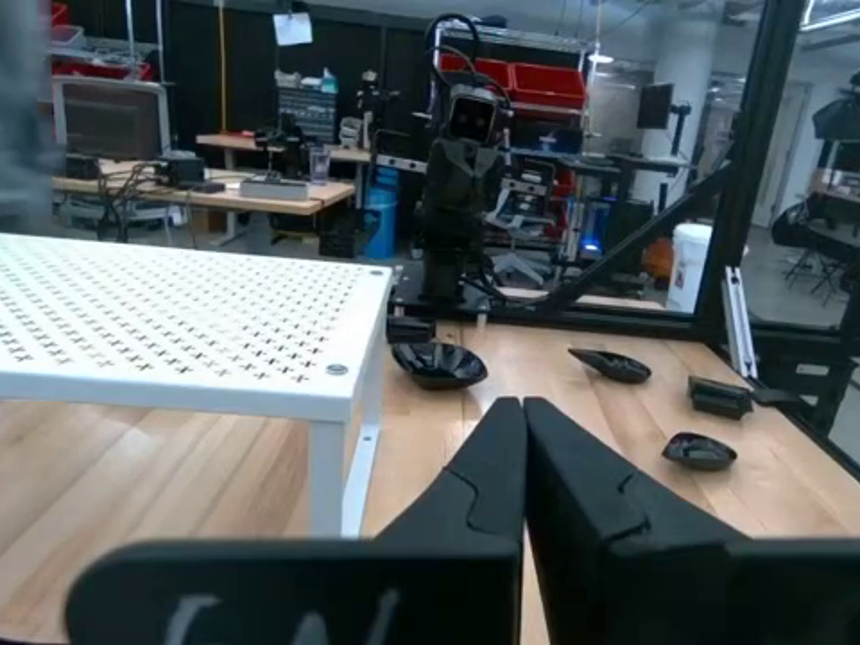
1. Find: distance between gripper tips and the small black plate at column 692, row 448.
Estimated at 16.5 in.
